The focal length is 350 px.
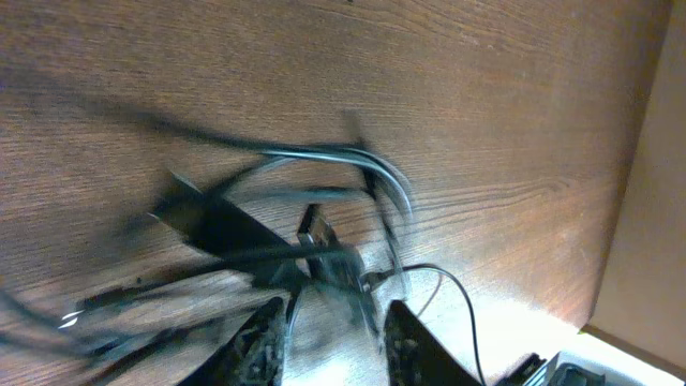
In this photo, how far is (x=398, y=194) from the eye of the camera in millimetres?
289

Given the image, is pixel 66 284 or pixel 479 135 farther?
pixel 479 135

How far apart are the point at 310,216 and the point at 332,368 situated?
5.50 inches

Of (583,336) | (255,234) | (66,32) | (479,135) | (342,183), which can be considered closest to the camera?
(66,32)

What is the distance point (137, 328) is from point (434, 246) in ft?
0.835

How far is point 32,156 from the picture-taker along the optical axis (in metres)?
0.141

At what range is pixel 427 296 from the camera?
13.90 inches

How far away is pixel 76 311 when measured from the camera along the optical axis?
16.3cm

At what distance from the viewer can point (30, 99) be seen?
0.449 ft

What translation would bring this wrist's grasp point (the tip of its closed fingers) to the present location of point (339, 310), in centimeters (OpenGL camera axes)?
(-0.3, -5.9, -18.1)

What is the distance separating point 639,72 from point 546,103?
0.382 m

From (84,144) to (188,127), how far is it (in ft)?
0.146

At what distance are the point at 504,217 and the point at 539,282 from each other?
0.210m

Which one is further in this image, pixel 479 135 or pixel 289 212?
pixel 479 135

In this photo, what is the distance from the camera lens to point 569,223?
582 millimetres

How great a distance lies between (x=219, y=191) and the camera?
19.3 centimetres

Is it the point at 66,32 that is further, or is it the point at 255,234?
the point at 255,234

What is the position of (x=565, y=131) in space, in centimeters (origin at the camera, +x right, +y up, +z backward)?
(30.9, 8.7, -48.2)

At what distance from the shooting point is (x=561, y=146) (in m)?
0.485

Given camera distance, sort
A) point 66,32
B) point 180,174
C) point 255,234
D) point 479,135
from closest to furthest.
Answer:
1. point 66,32
2. point 180,174
3. point 255,234
4. point 479,135

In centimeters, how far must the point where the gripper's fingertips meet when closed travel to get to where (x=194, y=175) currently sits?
12.5

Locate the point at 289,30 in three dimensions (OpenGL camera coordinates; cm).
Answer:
(-3.1, 9.3, -19.8)

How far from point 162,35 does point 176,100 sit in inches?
1.14

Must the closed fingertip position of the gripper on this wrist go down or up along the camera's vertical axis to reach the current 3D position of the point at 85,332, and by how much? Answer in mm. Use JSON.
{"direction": "down", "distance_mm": 34}

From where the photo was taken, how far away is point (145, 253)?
176 millimetres

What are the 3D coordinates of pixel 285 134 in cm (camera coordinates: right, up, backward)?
(-3.5, 3.6, -21.1)

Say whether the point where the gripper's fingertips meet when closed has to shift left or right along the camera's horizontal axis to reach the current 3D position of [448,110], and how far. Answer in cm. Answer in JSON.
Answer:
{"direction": "right", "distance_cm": 9.3}
